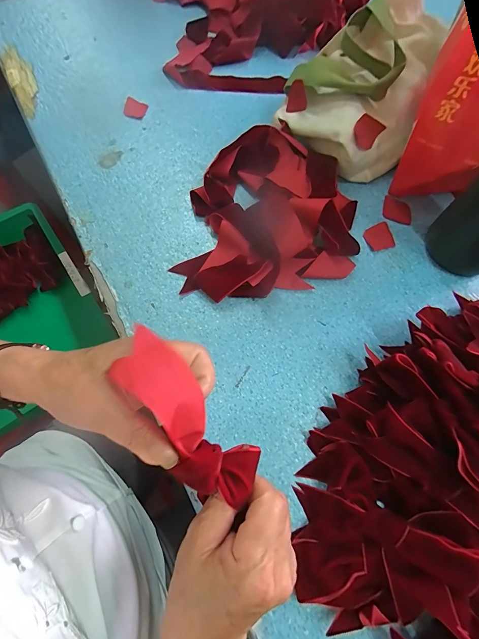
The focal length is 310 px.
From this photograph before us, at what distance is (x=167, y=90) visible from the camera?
19.21 inches

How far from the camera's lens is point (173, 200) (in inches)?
15.74

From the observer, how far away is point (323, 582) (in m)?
0.242

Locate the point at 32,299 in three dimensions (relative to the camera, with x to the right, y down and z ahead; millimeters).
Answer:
(-392, -37, 572)

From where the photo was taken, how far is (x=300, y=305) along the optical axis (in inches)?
13.81

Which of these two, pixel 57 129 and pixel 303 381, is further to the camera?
pixel 57 129

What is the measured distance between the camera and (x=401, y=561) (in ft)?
0.782

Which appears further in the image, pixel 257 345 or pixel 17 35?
pixel 17 35

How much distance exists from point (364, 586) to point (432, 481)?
0.095 meters

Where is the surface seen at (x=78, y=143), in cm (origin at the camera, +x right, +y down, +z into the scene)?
(-22.5, -24.5, 42.8)

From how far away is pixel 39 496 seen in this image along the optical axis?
0.242 metres

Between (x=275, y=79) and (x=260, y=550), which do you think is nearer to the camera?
(x=260, y=550)

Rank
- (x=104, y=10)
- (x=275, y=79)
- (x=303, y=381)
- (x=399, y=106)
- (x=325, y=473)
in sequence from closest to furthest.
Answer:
1. (x=325, y=473)
2. (x=303, y=381)
3. (x=399, y=106)
4. (x=275, y=79)
5. (x=104, y=10)

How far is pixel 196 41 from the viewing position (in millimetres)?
533

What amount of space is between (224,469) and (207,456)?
1.7 centimetres

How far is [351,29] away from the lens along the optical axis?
43.4cm

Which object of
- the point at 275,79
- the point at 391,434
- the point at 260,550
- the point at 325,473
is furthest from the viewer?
the point at 275,79

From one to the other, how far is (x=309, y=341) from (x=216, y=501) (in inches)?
7.45

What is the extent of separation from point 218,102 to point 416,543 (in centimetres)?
57.7

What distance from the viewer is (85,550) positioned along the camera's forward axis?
229 mm

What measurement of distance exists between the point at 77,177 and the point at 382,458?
469 mm

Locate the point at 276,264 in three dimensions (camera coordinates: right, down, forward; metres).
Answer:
(0.039, -0.058, 0.337)

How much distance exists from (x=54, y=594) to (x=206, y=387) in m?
0.161
